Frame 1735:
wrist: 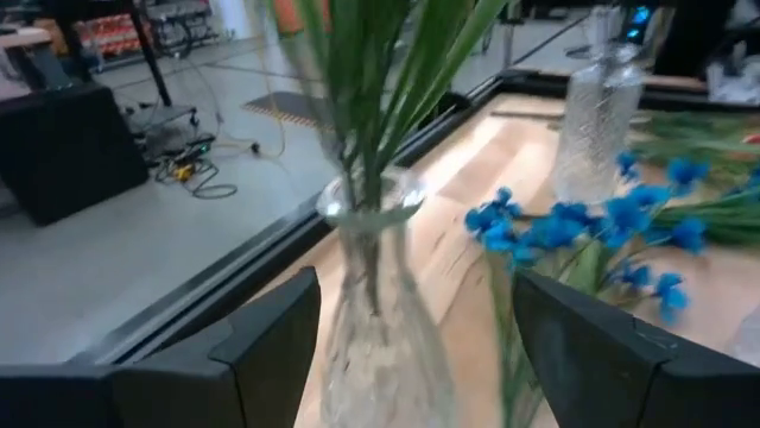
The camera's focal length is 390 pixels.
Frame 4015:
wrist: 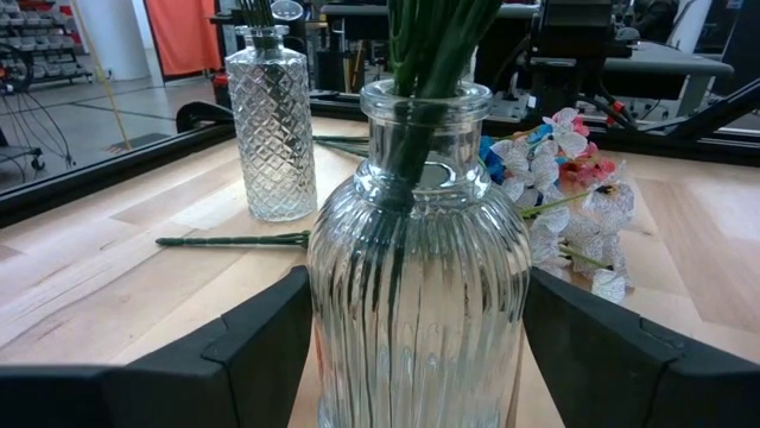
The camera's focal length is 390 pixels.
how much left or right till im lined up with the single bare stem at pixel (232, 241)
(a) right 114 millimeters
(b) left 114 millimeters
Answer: b
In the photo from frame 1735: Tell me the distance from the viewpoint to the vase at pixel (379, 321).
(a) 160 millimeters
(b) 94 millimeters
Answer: a
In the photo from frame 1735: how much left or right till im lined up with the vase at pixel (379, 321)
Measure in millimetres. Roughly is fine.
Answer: left 12 millimeters
